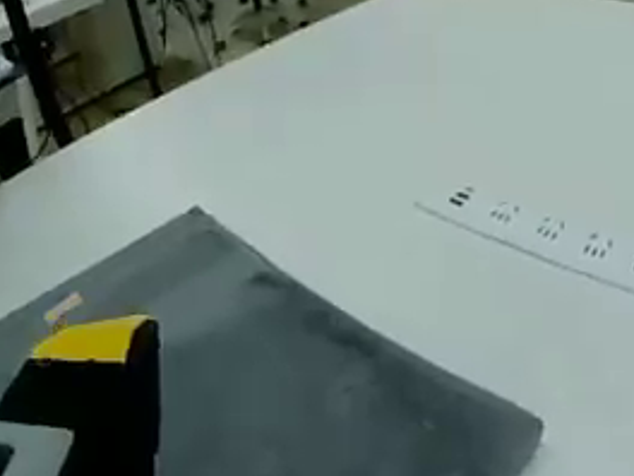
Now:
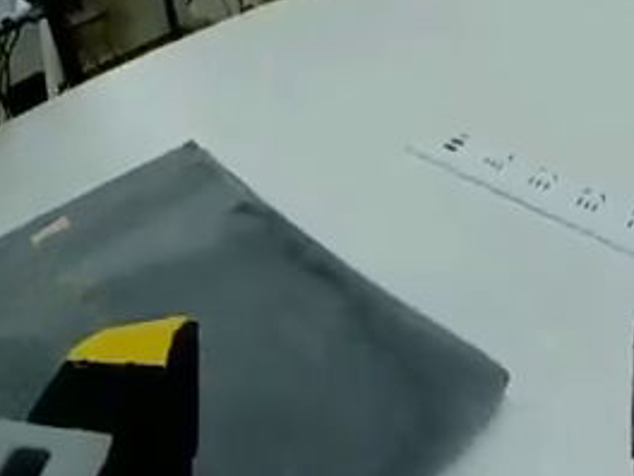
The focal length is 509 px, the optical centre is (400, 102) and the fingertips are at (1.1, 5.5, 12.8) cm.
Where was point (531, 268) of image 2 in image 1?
[550, 318]
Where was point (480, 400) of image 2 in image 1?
[517, 451]
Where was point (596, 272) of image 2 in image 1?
[610, 317]
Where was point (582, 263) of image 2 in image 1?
[595, 309]
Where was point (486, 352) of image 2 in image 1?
[518, 404]
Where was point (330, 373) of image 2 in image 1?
[368, 439]
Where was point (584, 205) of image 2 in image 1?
[592, 252]
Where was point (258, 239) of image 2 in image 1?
[279, 310]
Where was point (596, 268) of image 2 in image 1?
[609, 313]
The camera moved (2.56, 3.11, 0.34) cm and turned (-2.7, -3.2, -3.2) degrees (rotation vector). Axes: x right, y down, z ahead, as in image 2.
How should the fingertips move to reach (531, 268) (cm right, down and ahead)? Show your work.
Match in image 1: (550, 318)
Lens distortion: too large to triangulate
Depth ≈ 30.8 cm
Right of the camera ≈ 8.5 cm
Down from the camera ≈ 10.7 cm
From the fingertips = (right, down, depth) - fingertips = (8.5, 10.7, 30.8) - (1.1, 5.5, 12.8) = (7.4, 5.2, 18.0) cm
Is that point where the fingertips would close? no
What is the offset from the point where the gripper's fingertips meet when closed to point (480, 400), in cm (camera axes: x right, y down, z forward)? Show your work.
Match in image 1: (517, 451)
Lens distortion: too large to triangulate
Depth ≈ 23.1 cm
Right of the camera ≈ 4.2 cm
Down from the camera ≈ 15.6 cm
From the fingertips = (right, down, depth) - fingertips = (4.2, 15.6, 23.1) - (1.1, 5.5, 12.8) = (3.1, 10.1, 10.3) cm
Is that point where the fingertips would close? no
